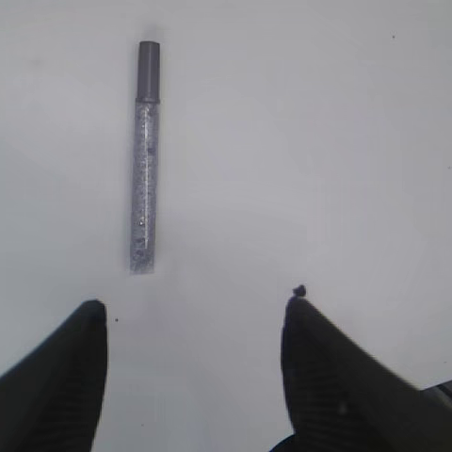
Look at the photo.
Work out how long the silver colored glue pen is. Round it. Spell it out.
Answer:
Thirteen centimetres
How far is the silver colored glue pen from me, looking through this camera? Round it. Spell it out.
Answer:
Twenty-five centimetres
